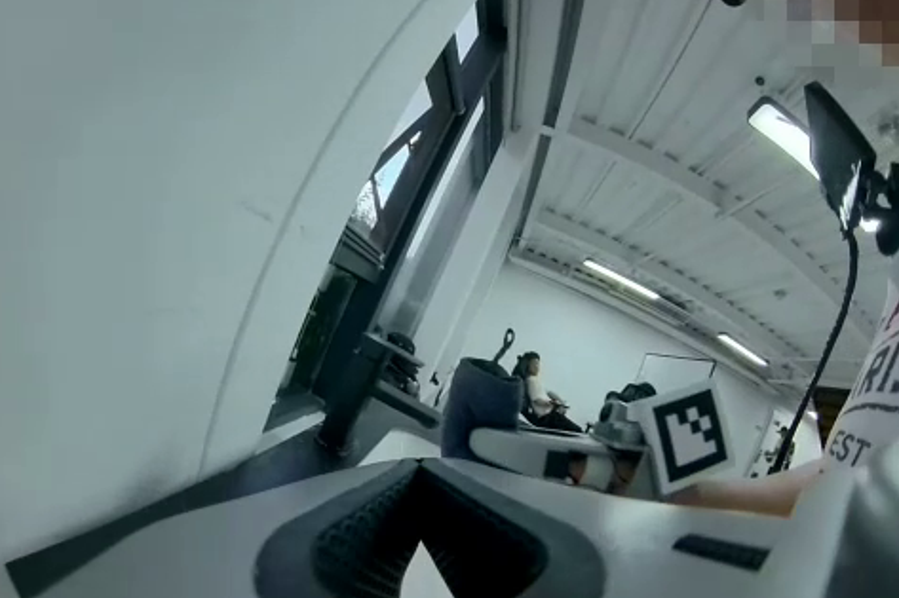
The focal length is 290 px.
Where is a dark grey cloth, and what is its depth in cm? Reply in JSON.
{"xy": [485, 399], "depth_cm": 21.0}
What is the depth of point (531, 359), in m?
3.46
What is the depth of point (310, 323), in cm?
117.2
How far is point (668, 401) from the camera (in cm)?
14.7
